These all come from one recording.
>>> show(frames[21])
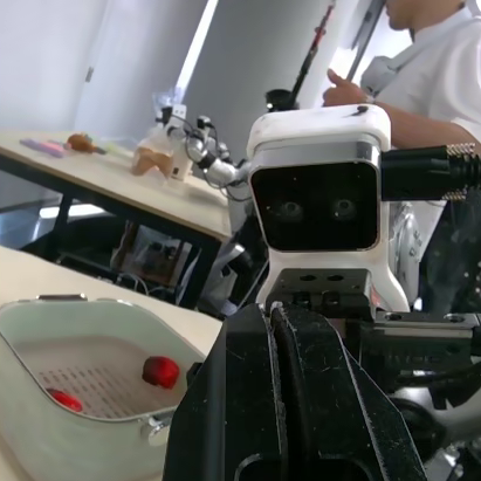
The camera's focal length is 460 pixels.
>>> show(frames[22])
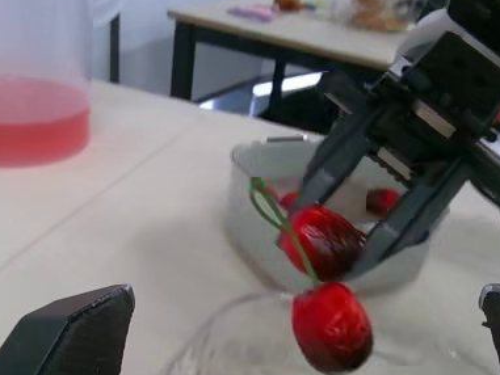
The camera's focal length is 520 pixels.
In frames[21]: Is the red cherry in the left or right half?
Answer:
left
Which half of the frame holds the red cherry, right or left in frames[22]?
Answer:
right
